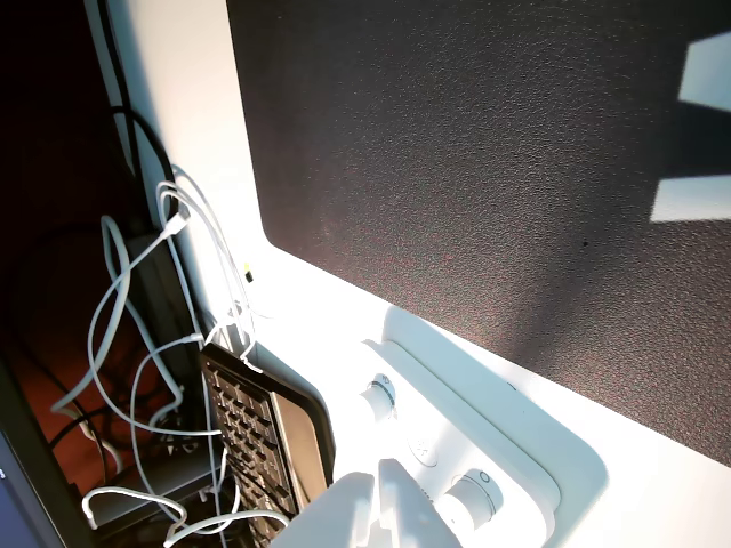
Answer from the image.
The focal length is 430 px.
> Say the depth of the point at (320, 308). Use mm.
192 mm.
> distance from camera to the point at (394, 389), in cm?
14 cm.
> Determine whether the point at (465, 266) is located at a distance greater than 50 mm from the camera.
Yes.
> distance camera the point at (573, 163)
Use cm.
8 cm.
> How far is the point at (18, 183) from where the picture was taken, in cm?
37 cm.
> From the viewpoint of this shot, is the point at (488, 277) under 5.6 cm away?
No.
